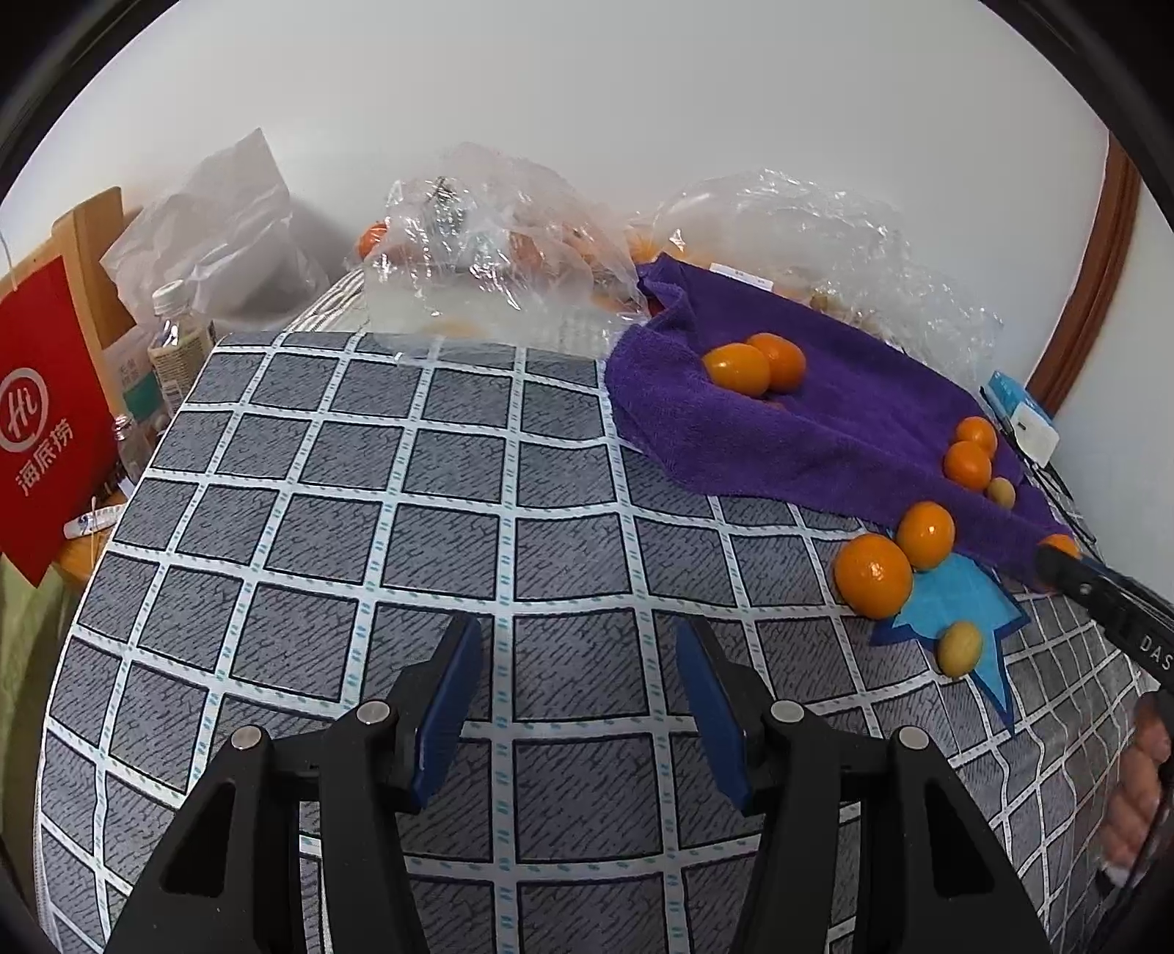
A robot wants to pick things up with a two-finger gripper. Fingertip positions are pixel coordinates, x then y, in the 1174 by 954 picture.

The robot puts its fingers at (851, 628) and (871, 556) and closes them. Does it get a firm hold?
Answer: Yes

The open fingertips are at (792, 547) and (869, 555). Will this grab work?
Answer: No

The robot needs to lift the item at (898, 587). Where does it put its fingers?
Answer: [[800, 545], [918, 626]]

